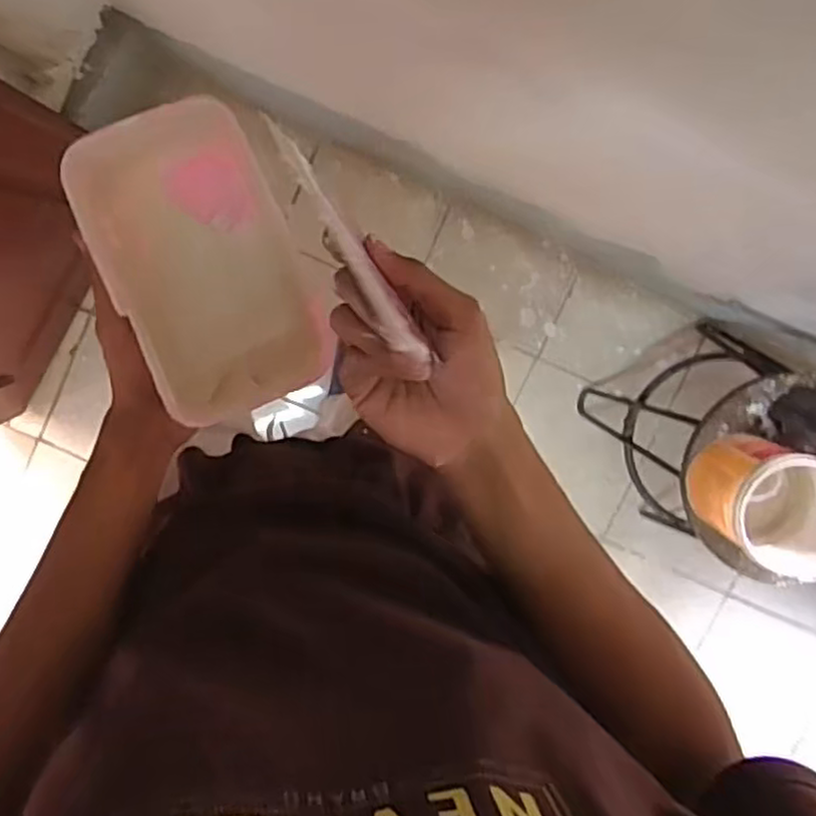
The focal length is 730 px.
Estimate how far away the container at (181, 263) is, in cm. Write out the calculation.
Edges: (130, 116), (273, 403)
Actual size ≈ 20.6 cm
Apparent size = sqrt((273 - 130)^2 + (403 - 116)^2) = 321 px
Distance = focal length * actual size / apparent size = 730 * 20.6 / 321 = 46.8 cm
